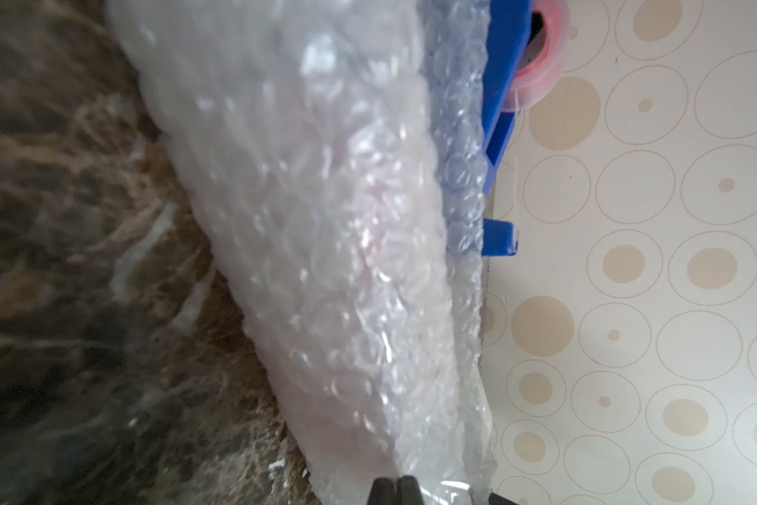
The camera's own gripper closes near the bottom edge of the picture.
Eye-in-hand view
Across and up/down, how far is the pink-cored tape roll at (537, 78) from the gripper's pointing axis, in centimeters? Go 6.6 cm right and 10.3 cm up.
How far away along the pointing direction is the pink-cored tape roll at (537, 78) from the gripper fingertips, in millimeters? 115 mm from the fingertips.
